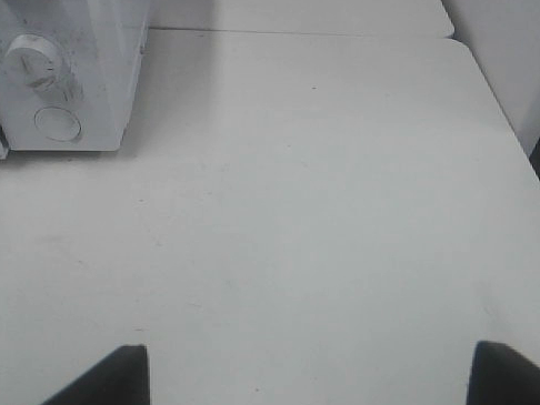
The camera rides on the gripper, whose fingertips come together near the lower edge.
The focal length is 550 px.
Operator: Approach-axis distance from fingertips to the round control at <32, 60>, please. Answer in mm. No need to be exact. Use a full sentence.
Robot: The approach depth from the fingertips to the round control at <32, 60> is about 339mm.
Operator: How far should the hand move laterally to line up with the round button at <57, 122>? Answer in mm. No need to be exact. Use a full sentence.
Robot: Measured sideways from the fingers, the position of the round button at <57, 122> is 207mm left.
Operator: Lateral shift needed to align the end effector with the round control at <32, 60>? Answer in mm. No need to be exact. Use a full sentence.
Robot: Measured sideways from the fingers, the position of the round control at <32, 60> is 198mm left.
